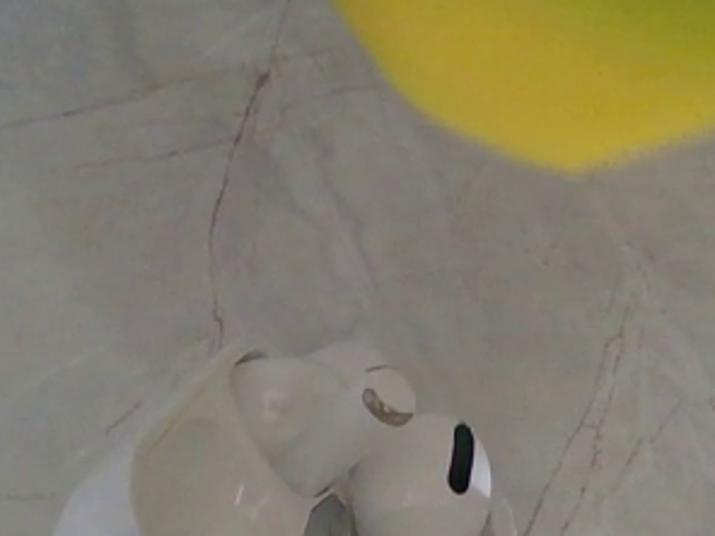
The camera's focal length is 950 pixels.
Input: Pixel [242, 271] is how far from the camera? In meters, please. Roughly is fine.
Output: 0.14 meters
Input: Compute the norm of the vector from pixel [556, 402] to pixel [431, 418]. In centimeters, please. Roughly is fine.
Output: 3 centimeters
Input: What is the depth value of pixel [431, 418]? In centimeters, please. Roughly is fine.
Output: 10 centimeters
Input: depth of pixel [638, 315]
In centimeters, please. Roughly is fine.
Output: 13 centimeters
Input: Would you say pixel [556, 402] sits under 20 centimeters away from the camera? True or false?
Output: true
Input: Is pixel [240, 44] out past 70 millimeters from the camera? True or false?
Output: true
